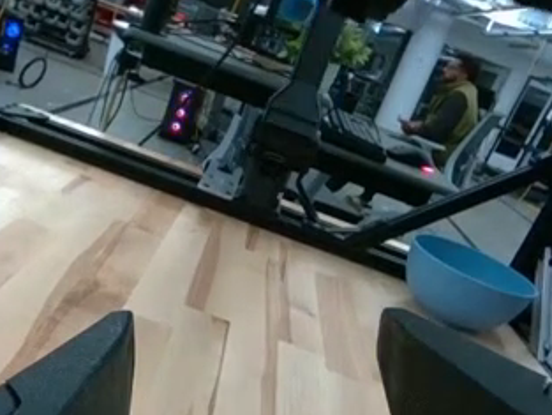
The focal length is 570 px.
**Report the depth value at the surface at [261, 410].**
The depth of the surface at [261, 410] is 0.39 m.

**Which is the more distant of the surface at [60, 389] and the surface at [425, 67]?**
Of the surface at [60, 389] and the surface at [425, 67], the one with the larger depth is the surface at [425, 67].

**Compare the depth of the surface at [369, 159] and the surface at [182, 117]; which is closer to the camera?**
Of the two, the surface at [369, 159] and the surface at [182, 117], the one nearest the camera is the surface at [369, 159].

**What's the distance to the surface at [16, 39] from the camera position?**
The surface at [16, 39] lies at roughly 4.41 m from the camera.

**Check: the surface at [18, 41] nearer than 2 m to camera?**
No.

